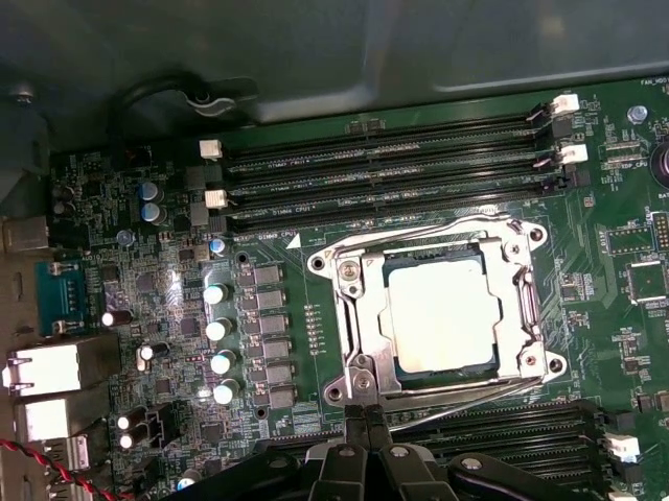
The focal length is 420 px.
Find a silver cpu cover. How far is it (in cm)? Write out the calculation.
Location: (456, 307)
Endpoints: (338, 328), (536, 298)
Size in the image = √((536 − 338)² + (328 − 298)²) = 200 px
Physical size ≈ 8.3 cm
Distance from the camera = focal length × physical size / size in the image = 420 × 8.3 / 200 = 17.4 cm
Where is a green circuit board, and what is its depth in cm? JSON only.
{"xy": [600, 266], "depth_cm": 17.6}
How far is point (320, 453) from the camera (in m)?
0.113
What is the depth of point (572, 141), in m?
0.160
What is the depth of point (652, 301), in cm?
17.5
